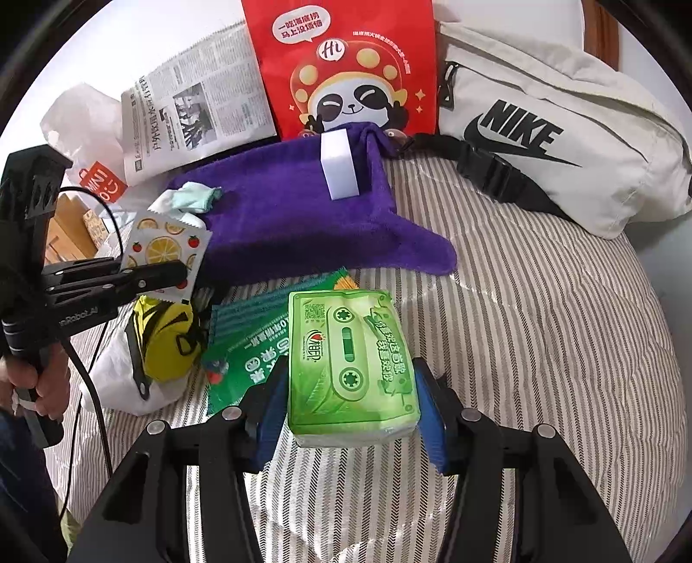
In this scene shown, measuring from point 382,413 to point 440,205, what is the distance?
8.73 inches

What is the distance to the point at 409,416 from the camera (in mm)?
94

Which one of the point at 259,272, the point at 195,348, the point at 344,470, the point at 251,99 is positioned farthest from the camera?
the point at 251,99

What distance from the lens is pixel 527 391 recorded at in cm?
14.1

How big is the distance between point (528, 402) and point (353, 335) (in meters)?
0.129

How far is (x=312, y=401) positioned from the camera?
0.095m

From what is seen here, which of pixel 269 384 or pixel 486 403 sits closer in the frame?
pixel 269 384

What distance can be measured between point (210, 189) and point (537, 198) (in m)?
0.396

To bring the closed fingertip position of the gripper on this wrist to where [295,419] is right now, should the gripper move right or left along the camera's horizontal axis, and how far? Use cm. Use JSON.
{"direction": "left", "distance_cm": 2.2}

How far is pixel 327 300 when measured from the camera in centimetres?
12.2

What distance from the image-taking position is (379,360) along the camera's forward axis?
105 millimetres

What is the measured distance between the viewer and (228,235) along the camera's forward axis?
267 millimetres

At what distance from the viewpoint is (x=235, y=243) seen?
205 millimetres

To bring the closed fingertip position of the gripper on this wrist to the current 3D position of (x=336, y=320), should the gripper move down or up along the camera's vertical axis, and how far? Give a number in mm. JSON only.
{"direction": "up", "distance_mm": 25}

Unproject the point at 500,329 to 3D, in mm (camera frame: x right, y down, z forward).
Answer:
(107, 25, 168)

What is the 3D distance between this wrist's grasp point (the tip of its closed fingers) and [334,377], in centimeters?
3.0

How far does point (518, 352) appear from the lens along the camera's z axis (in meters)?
0.156

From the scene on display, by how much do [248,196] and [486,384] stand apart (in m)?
0.324

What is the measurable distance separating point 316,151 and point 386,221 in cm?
20.2

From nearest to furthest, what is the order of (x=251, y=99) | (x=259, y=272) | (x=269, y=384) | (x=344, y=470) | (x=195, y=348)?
(x=269, y=384), (x=344, y=470), (x=195, y=348), (x=259, y=272), (x=251, y=99)

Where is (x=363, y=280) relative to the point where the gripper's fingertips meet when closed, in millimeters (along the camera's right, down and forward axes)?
(8, -47, 79)

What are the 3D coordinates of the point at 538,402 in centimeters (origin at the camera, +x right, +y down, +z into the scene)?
(12.4, 7.2, 13.4)

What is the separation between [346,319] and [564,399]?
162 millimetres

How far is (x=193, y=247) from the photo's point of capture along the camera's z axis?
0.566 ft

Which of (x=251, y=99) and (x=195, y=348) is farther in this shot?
(x=251, y=99)

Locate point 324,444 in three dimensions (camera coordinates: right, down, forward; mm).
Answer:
(-12, 64, 100)

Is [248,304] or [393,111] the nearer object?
[248,304]
